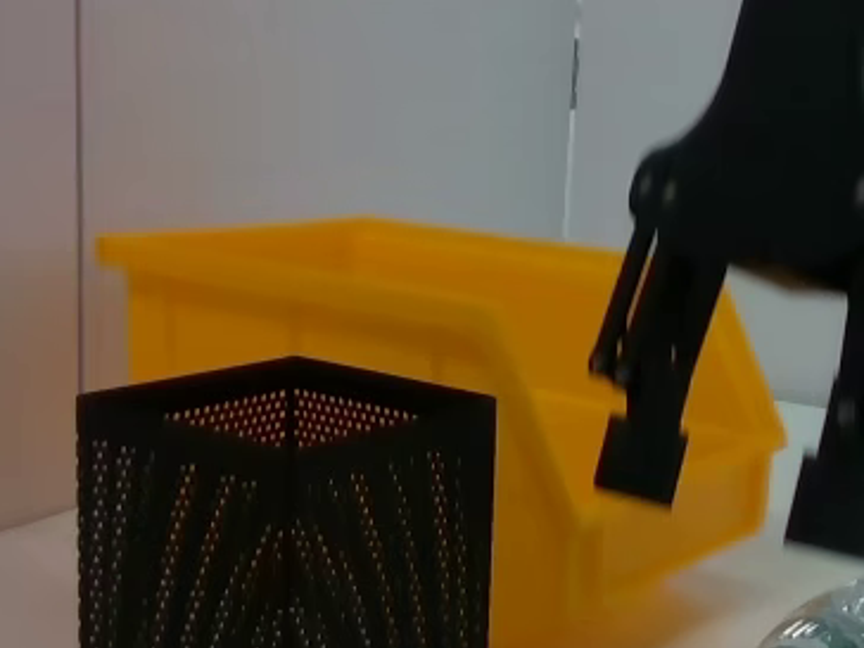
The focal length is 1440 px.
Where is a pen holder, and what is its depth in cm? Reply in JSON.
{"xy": [288, 516], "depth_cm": 30.3}
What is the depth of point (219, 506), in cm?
31.2
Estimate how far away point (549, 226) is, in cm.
91.4
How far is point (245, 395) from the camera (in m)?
0.376
